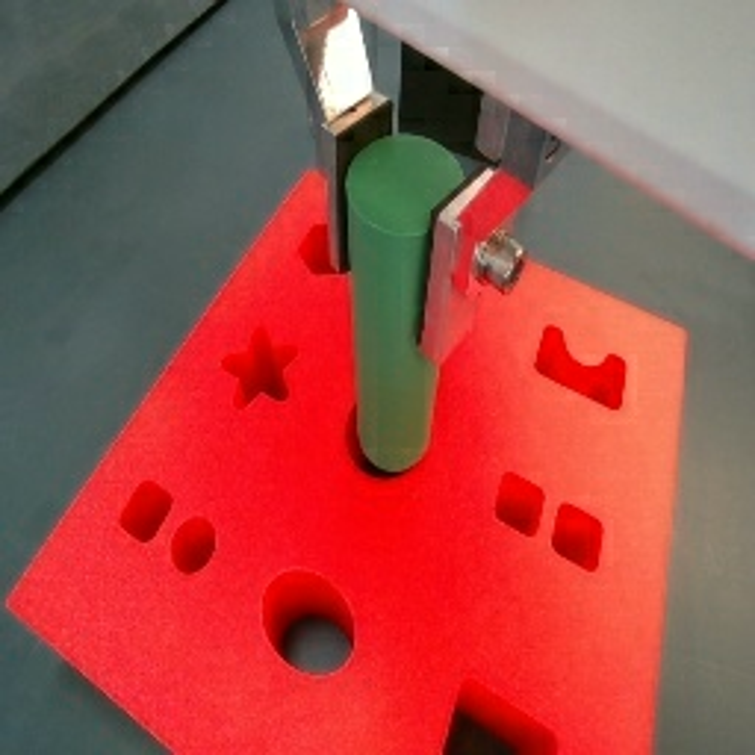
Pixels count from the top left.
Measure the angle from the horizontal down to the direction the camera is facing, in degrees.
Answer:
About 54 degrees
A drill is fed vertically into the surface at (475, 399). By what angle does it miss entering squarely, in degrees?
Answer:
About 0 degrees
